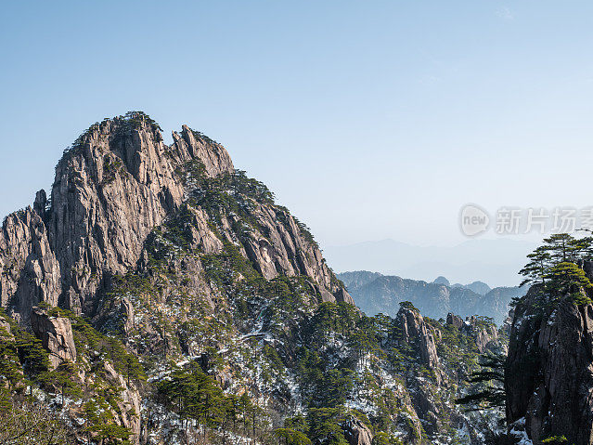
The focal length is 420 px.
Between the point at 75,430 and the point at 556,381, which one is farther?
the point at 75,430

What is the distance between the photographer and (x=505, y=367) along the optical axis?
4644 centimetres

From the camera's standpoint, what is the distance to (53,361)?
2516 inches

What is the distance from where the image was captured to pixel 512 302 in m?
60.0

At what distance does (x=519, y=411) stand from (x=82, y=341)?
68.6 m

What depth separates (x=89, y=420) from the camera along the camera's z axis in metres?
59.5

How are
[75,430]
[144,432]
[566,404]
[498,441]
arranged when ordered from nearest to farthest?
[566,404], [498,441], [75,430], [144,432]

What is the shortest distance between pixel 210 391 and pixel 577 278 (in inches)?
2381

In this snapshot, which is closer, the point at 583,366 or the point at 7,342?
the point at 583,366

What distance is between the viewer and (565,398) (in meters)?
37.4

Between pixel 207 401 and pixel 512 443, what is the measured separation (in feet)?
170

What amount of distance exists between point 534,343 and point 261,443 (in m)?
56.9

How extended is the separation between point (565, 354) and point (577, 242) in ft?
51.3

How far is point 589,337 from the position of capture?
38.0 metres

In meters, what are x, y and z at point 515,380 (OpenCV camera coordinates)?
(22.63, 16.28, 43.29)

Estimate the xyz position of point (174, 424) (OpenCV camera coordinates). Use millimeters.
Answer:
(-22519, 37233, 77521)

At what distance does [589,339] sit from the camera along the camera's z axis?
38.0 m

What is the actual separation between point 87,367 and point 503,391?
62843 mm

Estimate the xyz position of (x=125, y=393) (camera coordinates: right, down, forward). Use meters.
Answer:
(-29.35, 29.29, 71.90)

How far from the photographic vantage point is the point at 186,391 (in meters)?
76.2

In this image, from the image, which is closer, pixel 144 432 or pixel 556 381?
pixel 556 381

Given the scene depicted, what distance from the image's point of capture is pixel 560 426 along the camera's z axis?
37.0 m

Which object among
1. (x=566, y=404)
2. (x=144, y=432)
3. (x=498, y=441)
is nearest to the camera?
(x=566, y=404)
